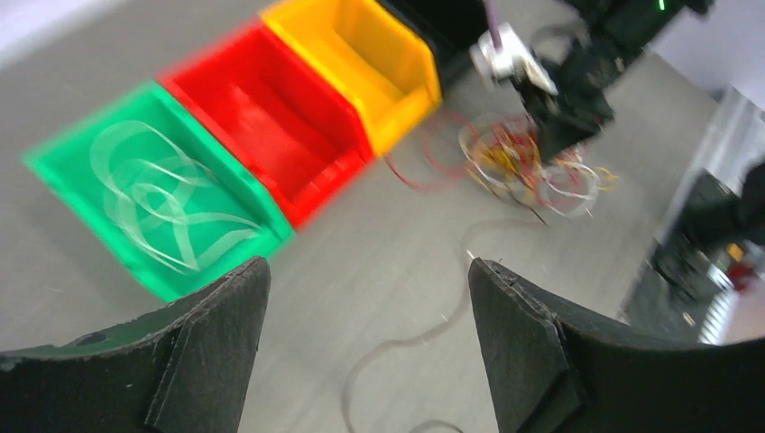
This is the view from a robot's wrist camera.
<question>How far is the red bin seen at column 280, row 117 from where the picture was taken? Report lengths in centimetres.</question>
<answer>45.3 cm</answer>
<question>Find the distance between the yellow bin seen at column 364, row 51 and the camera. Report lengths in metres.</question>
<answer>0.495 m</answer>
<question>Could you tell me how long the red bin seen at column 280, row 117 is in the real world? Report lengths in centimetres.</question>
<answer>18.3 cm</answer>
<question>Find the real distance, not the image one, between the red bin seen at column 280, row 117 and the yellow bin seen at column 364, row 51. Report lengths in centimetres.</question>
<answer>14.2 cm</answer>
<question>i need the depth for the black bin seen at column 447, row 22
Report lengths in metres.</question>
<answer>0.531 m</answer>
